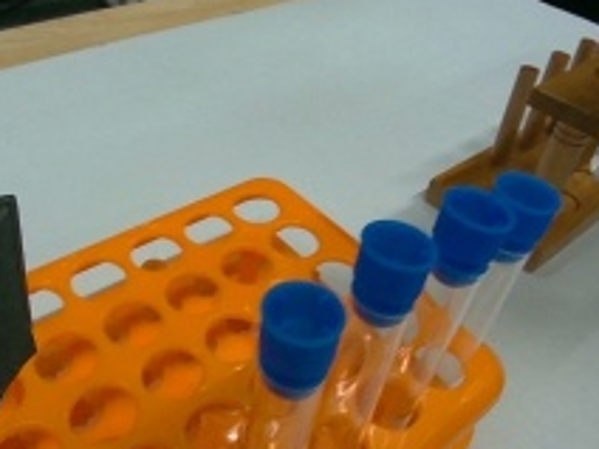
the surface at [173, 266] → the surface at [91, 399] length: 0.053 m
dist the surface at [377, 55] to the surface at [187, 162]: 0.201 m
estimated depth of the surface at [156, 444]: 0.162 m
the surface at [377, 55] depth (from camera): 0.464 m
